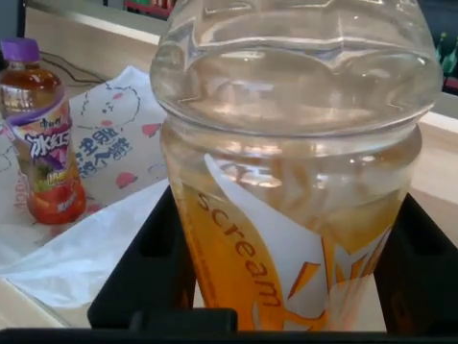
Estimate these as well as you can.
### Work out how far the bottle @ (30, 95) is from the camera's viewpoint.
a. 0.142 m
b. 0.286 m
b

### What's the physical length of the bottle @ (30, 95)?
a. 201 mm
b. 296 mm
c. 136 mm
a

